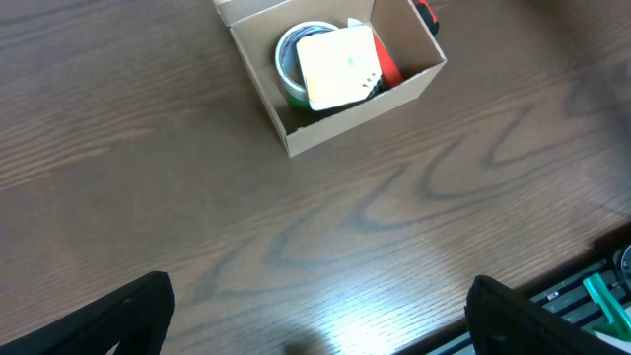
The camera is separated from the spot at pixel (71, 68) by 431 mm.
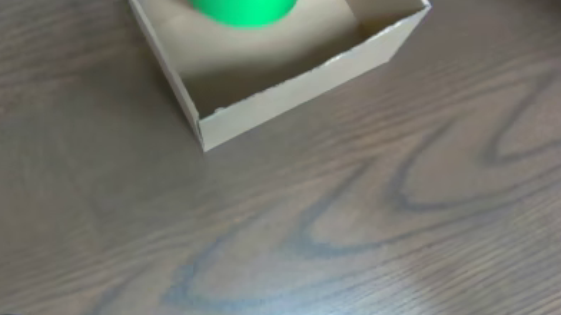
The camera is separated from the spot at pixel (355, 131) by 430 mm.
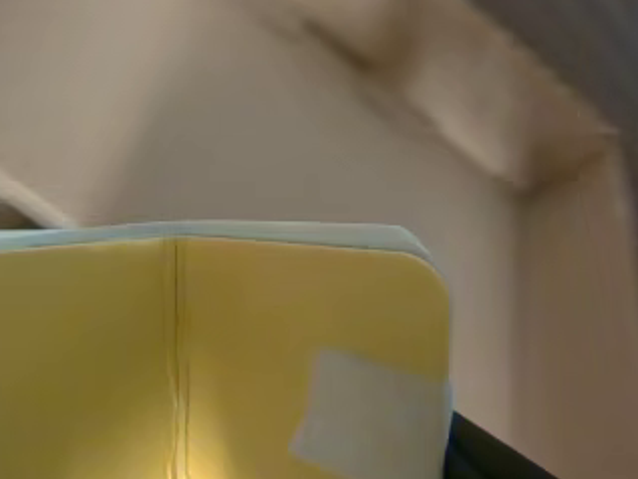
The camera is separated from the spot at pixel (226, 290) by 81 mm.
